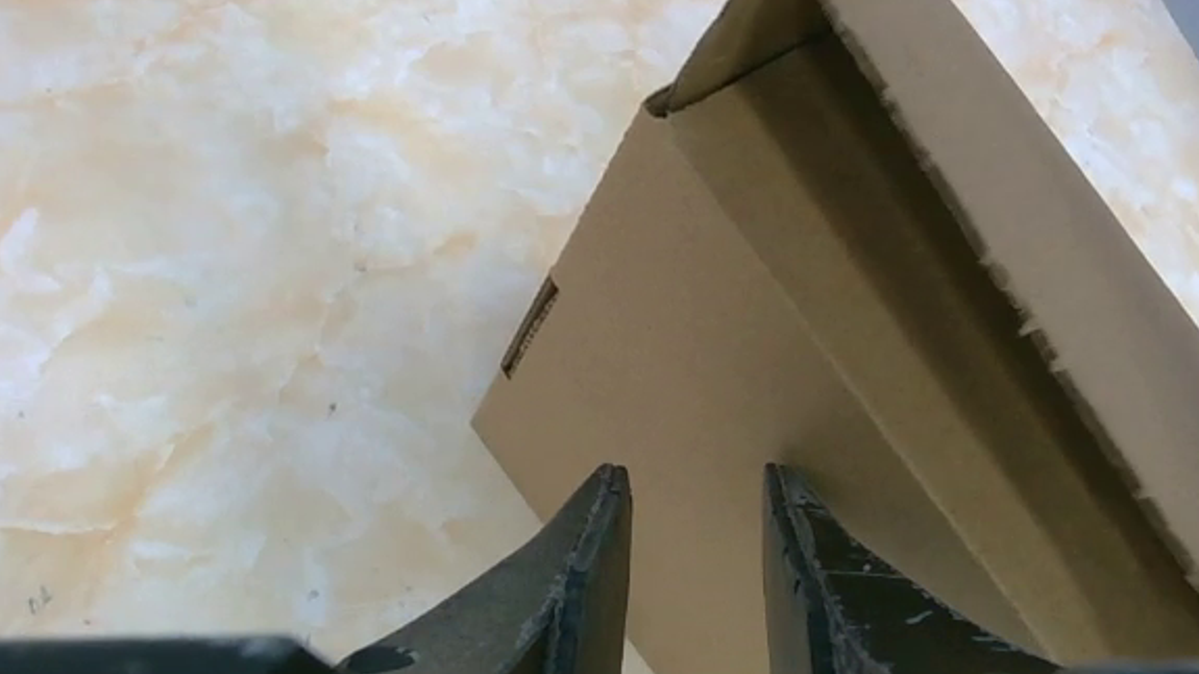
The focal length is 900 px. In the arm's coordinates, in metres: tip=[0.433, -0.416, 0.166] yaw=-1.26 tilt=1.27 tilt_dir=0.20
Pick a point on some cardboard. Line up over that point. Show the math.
Cardboard: pixel (853, 297)
Where the gripper would land: (535, 599)
Error right in the picture ≈ 0.011 m
Error up in the picture ≈ 0.020 m
Picture right, in the arm's axes = (cos(yaw), sin(yaw)) = (cos(-1.26), sin(-1.26)) = (0.306, -0.952)
Picture up, in the arm's axes = (-sin(yaw), cos(yaw)) = (0.952, 0.306)
Move = error right × picture right + error up × picture up = 0.011 × (0.306, -0.952) + 0.020 × (0.952, 0.306) = (0.022, -0.004) m
New position = tip + move = (0.433, -0.416) + (0.022, -0.004) = (0.455, -0.420) m
Distance to move = √(0.022² + (-0.004)²) = 0.022 m
Lined up already (within 0.02 m)? 0.022 ≥ 0.02, so no
